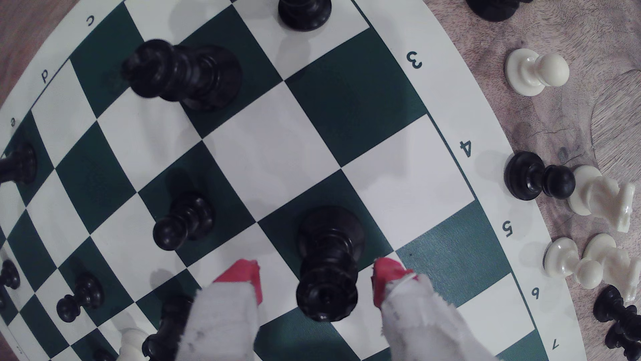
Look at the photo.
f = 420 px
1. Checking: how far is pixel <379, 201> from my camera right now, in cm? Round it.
15 cm
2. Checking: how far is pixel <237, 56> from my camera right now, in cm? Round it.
14 cm
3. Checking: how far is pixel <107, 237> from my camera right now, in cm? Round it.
15 cm
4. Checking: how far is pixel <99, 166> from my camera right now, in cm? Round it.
15 cm
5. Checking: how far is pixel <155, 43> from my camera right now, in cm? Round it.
9 cm
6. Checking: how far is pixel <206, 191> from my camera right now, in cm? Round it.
15 cm
